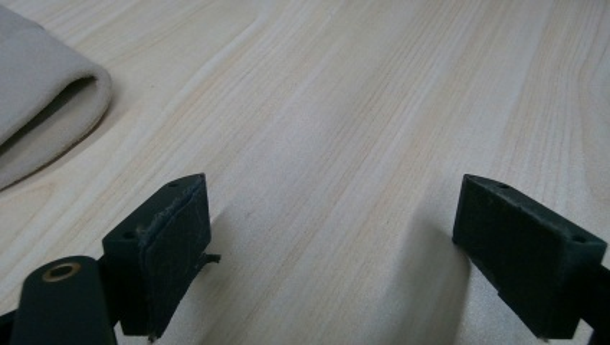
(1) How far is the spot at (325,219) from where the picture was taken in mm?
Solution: 107 millimeters
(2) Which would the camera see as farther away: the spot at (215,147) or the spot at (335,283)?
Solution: The spot at (215,147)
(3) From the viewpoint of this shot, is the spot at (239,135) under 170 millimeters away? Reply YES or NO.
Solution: YES
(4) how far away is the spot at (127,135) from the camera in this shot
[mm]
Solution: 122 millimeters
